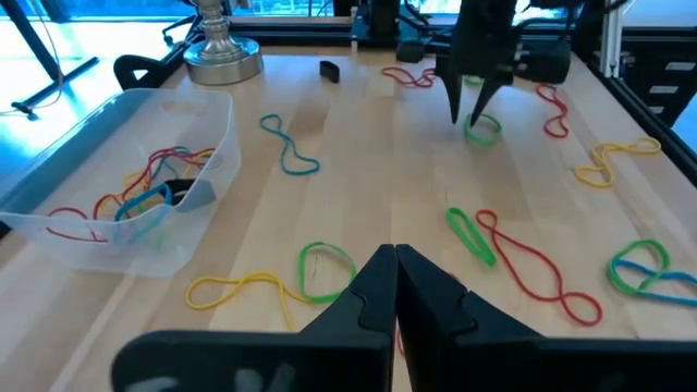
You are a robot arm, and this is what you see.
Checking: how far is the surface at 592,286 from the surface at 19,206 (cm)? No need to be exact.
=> Approx. 56 centimetres
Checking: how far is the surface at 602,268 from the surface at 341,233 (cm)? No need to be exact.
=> Approx. 23 centimetres
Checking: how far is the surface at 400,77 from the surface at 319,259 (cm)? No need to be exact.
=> Approx. 38 centimetres
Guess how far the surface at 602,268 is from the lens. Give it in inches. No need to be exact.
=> Approx. 12 inches
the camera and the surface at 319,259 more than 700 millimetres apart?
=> No
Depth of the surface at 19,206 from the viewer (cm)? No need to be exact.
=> Approx. 36 centimetres
